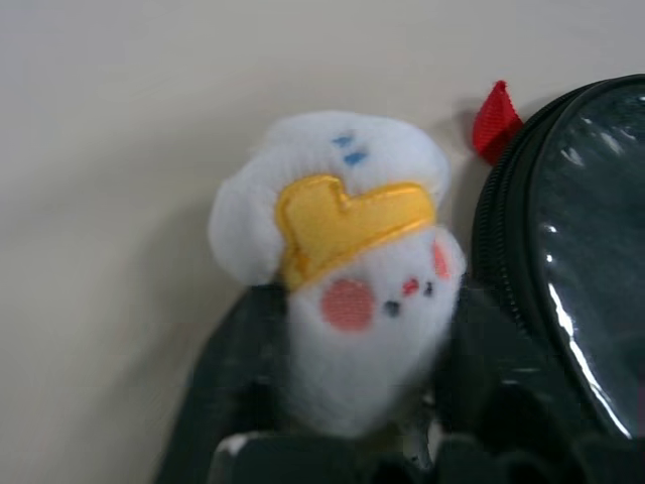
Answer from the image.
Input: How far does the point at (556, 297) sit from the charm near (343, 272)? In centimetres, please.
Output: Approx. 6.5 centimetres
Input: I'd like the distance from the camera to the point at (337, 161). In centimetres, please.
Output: Approx. 8.0 centimetres
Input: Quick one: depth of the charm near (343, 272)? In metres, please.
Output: Approx. 0.072 metres
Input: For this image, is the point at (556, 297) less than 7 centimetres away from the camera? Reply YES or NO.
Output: NO
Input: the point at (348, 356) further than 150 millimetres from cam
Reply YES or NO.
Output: NO
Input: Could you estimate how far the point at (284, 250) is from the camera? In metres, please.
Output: Approx. 0.077 metres
